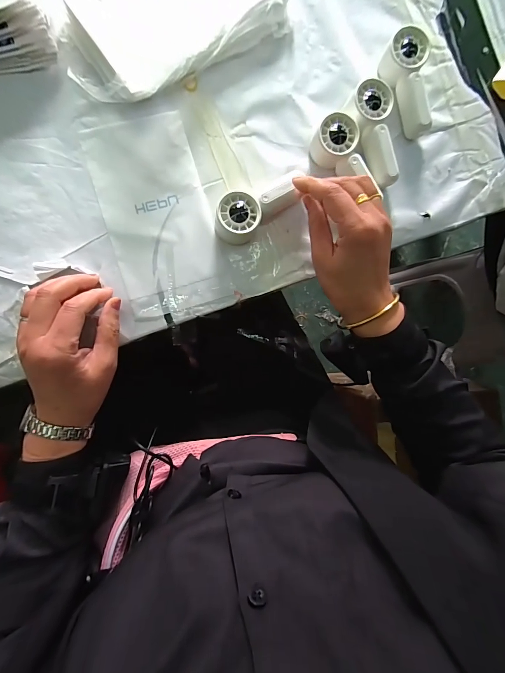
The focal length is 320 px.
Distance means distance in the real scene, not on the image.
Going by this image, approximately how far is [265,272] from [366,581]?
288 millimetres

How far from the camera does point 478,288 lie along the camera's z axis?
74.5cm

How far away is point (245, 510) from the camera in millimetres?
225

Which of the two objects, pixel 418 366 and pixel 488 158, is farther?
pixel 488 158

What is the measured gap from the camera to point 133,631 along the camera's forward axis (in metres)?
0.17

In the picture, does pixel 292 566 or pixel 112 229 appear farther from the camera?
pixel 112 229

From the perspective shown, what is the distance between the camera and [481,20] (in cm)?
41.0

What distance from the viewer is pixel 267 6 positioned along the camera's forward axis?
13.67 inches

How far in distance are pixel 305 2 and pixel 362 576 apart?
56.3cm

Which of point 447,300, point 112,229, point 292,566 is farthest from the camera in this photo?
point 447,300

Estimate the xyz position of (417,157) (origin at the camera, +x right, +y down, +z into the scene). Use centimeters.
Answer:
(20.3, -22.0, 39.6)

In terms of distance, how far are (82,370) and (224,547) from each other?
7.71 inches

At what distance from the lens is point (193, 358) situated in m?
0.52

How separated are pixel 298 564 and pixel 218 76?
0.47 meters

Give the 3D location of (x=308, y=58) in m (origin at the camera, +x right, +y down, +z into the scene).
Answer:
(0.065, -0.325, 0.377)

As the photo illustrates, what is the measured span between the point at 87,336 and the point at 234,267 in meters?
0.17

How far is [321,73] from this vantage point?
37.7 cm

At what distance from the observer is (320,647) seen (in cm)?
15.3

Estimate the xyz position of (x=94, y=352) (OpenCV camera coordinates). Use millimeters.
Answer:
(-153, 15, 312)

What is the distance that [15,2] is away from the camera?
0.980ft

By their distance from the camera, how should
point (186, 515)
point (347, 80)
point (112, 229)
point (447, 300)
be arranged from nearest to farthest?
point (186, 515) < point (112, 229) < point (347, 80) < point (447, 300)

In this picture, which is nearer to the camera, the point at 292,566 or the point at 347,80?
the point at 292,566

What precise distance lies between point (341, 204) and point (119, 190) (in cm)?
23.5
